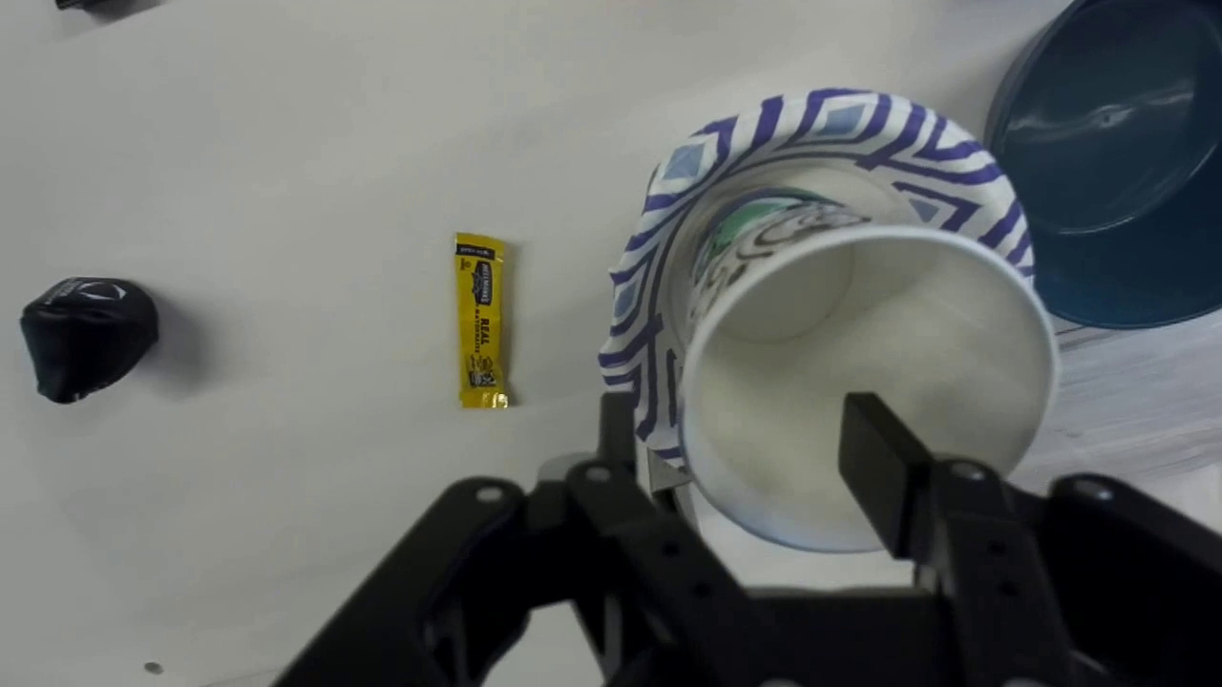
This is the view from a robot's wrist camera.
(1) Range to the yellow packet at (480, 320), in millimeters? Return JSON.
Solution: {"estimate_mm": 395}
(2) How wide does the yellow packet at (480, 320) measure, in millimeters? Return JSON.
Solution: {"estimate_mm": 27}
